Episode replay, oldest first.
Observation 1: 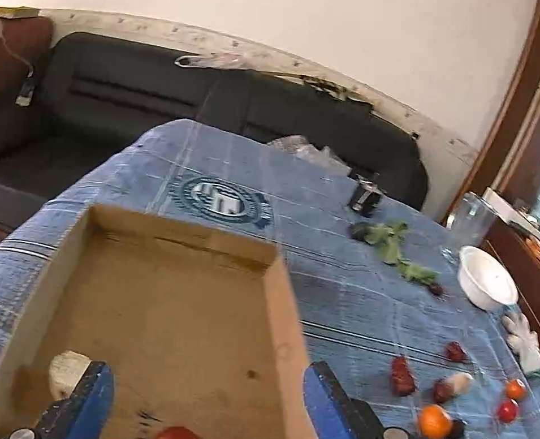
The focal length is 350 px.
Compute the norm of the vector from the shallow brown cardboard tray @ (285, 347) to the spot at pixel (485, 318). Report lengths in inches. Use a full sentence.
Taking depth into account, the shallow brown cardboard tray @ (285, 347) and the spot at pixel (485, 318) are 18.4 inches apart.
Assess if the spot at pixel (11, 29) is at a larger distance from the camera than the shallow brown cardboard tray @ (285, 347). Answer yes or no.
Yes
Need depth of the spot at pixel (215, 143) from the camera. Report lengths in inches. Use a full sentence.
From the viewpoint of this photo, the spot at pixel (215, 143) is 27.1 inches away.
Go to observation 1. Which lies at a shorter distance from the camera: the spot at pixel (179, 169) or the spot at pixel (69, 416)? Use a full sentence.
When the spot at pixel (179, 169) and the spot at pixel (69, 416) are compared by distance to the camera, the closer is the spot at pixel (69, 416).
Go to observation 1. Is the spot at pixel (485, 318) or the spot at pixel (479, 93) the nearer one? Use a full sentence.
Comparing how far the spot at pixel (485, 318) and the spot at pixel (479, 93) are from the camera, the nearer is the spot at pixel (485, 318).
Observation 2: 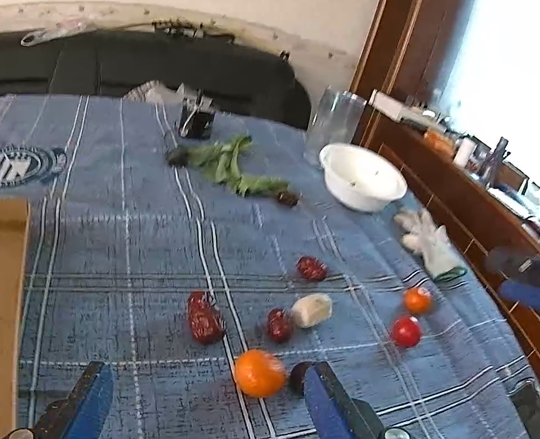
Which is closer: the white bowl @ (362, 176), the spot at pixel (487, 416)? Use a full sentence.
Measured from the camera, the closer of the white bowl @ (362, 176) and the spot at pixel (487, 416) is the spot at pixel (487, 416).
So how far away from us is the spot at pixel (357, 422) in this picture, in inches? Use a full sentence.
The camera sees the spot at pixel (357, 422) at a depth of 3.1 inches.
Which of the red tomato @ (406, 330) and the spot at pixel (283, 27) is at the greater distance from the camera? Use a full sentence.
Of the pair the red tomato @ (406, 330) and the spot at pixel (283, 27), the one farther out is the spot at pixel (283, 27).
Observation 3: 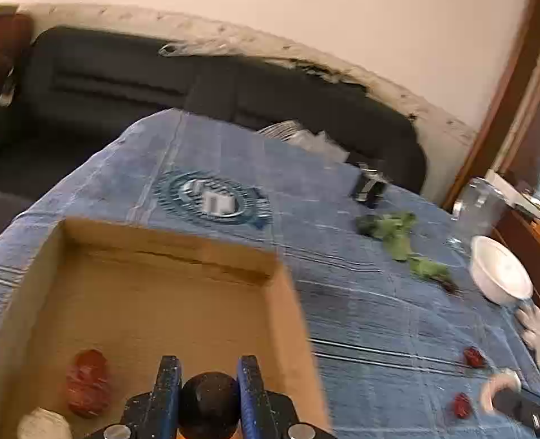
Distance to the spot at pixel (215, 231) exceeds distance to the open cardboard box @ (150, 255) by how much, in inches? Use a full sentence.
Compared with the open cardboard box @ (150, 255), the spot at pixel (215, 231) is farther from the lens by 3.8 inches.
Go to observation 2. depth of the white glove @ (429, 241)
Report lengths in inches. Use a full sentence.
The white glove @ (429, 241) appears at a camera distance of 19.2 inches.
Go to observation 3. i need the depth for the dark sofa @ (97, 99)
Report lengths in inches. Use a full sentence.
Judging by eye, the dark sofa @ (97, 99) is 49.5 inches from the camera.
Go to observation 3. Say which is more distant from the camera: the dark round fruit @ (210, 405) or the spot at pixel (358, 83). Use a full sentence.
In terms of distance to the camera, between the dark round fruit @ (210, 405) and the spot at pixel (358, 83) the larger belongs to the spot at pixel (358, 83).
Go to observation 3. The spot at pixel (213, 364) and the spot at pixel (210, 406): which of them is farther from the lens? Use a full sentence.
Between the spot at pixel (210, 406) and the spot at pixel (213, 364), the one that lies farther from the camera is the spot at pixel (213, 364).
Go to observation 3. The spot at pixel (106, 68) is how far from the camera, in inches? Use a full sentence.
The distance from the camera to the spot at pixel (106, 68) is 48.8 inches.
